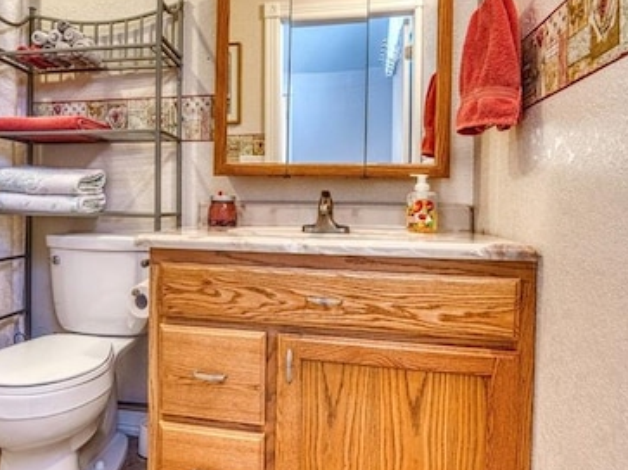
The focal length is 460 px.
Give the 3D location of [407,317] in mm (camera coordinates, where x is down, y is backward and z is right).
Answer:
(183, -1121, 198)

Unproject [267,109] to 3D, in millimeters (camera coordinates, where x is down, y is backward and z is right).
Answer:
(-443, -1602, -175)

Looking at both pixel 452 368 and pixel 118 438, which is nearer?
pixel 452 368

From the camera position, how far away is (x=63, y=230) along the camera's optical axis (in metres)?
1.73

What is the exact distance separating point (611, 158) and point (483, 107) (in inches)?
16.0

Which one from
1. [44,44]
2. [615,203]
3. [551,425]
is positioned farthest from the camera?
[44,44]

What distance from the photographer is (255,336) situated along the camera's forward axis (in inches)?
45.3

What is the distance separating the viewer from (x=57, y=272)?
155 centimetres

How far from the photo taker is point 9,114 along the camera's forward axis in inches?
63.5

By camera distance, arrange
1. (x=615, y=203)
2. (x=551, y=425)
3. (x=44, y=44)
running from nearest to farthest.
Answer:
(x=615, y=203)
(x=551, y=425)
(x=44, y=44)

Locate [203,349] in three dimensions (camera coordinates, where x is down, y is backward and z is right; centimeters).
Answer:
(29, -116, -29)

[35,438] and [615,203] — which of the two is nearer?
[615,203]

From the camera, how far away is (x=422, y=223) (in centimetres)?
152

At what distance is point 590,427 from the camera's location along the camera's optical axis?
0.86 meters

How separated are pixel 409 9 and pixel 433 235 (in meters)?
0.75

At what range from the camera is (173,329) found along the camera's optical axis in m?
1.17

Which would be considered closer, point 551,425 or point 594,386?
point 594,386

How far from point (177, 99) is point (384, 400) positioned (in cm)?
127

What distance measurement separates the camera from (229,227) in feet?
5.24

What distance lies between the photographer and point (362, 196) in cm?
168

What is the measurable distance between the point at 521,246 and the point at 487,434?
43 cm

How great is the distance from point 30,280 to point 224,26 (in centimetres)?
127

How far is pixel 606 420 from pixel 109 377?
1.16 metres
